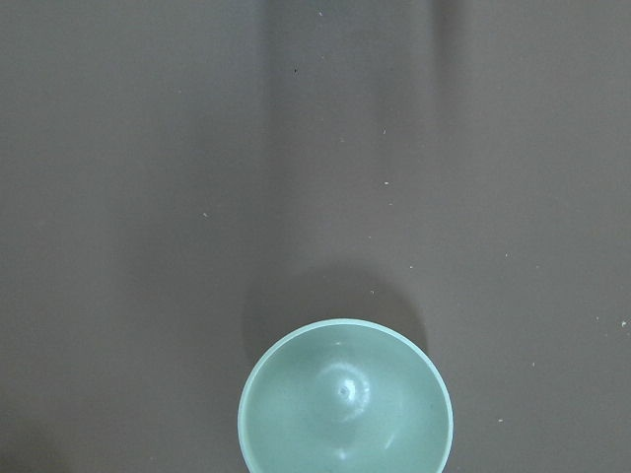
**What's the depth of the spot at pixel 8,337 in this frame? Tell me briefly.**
Looks like 0.346m.

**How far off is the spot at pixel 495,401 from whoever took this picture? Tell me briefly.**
It's roughly 0.341m from the lens.

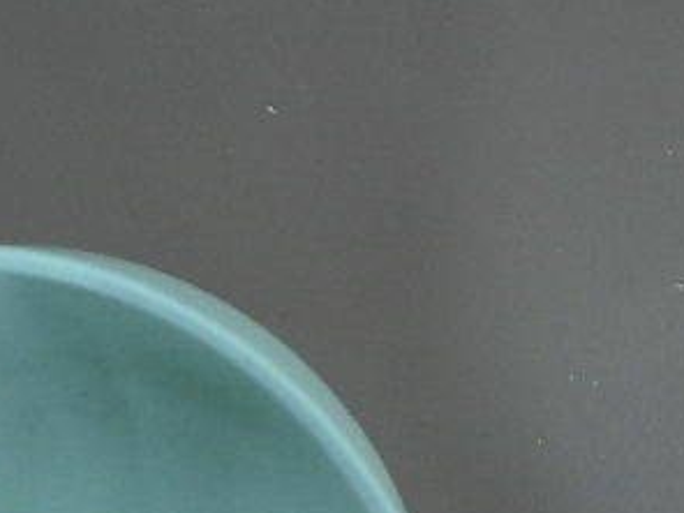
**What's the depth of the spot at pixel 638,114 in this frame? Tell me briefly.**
Looks like 0.321m.

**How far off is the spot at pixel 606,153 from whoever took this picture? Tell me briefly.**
It's roughly 0.324m from the lens.

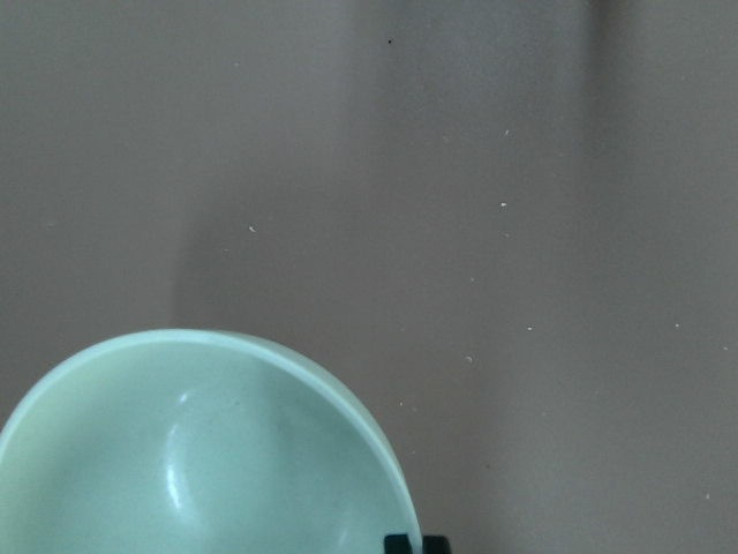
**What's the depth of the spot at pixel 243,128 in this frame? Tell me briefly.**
Looks like 0.294m.

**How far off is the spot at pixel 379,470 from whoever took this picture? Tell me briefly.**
It's roughly 0.192m from the lens.

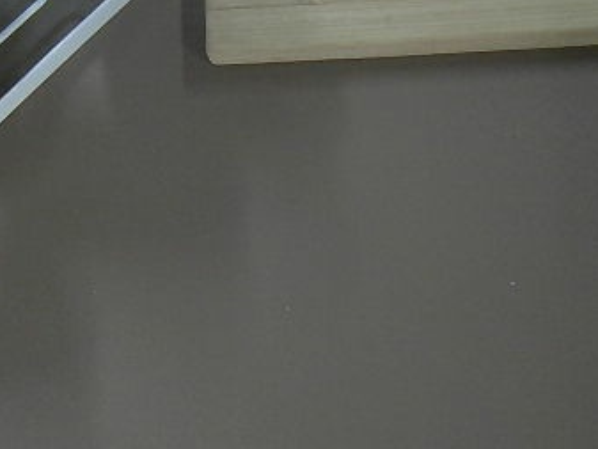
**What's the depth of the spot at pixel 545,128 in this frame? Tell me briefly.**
Looks like 0.384m.

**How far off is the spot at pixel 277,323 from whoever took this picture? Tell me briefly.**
It's roughly 0.374m from the lens.

